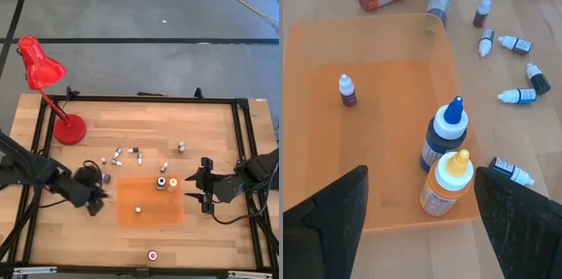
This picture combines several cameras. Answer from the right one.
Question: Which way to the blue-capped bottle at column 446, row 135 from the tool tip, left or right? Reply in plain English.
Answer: The side of the gripper that the blue-capped bottle at column 446, row 135 is on is the right.

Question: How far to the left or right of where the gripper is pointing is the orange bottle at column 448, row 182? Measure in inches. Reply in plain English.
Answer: Centering the tool tip on the orange bottle at column 448, row 182 calls for a sideways translation of 0.9 in right.

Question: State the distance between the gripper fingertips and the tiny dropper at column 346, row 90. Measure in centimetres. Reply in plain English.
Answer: The straight-line distance between the gripper tips and the tiny dropper at column 346, row 90 is 21.6 cm.

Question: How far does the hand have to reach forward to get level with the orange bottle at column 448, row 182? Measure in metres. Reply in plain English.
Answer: The forward distance from the fingertips along the approach axis to the orange bottle at column 448, row 182 is 0.066 m.

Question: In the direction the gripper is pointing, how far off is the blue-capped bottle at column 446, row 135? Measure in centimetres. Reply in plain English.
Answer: Depth-wise, along the approach, the blue-capped bottle at column 446, row 135 lies in front of the fingers by 10.3 cm.

